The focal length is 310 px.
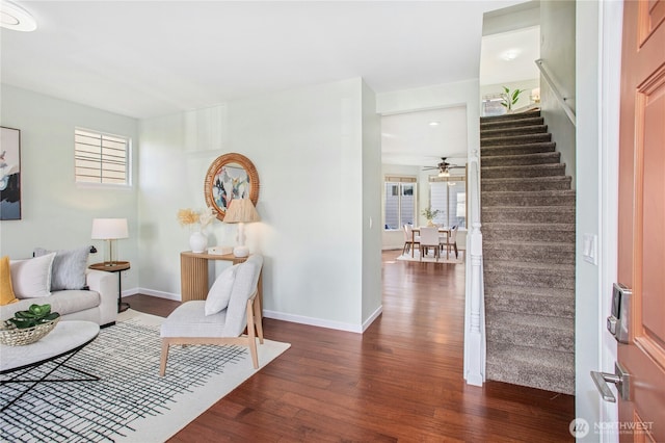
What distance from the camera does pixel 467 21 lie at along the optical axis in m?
2.33

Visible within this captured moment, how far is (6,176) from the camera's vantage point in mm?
3447

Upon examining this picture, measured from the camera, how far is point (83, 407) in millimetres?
2037

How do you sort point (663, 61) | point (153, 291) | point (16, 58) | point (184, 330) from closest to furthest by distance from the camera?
point (663, 61) → point (184, 330) → point (16, 58) → point (153, 291)

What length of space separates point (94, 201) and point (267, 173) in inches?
101

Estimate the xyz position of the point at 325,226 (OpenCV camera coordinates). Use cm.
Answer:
(-8, 5, 356)

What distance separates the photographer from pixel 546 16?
14.1ft

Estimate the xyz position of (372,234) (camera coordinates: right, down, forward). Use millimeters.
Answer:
(479, 155, 3754)

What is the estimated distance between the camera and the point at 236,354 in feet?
9.22

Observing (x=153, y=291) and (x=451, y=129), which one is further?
(x=451, y=129)

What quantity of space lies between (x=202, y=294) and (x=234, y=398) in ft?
6.99

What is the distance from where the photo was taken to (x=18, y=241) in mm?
3576

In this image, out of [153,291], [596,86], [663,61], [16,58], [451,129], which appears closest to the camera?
[663,61]

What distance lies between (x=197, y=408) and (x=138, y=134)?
435 cm

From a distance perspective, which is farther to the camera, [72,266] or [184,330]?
[72,266]

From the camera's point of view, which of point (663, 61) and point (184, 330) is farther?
point (184, 330)

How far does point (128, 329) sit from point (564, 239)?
457cm

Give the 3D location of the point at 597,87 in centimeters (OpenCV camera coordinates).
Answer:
(86, -43, 102)

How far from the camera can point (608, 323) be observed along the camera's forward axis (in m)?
0.90

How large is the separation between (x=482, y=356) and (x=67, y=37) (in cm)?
416

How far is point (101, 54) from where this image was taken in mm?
2828

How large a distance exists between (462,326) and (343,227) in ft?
5.77

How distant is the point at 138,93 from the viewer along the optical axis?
376cm
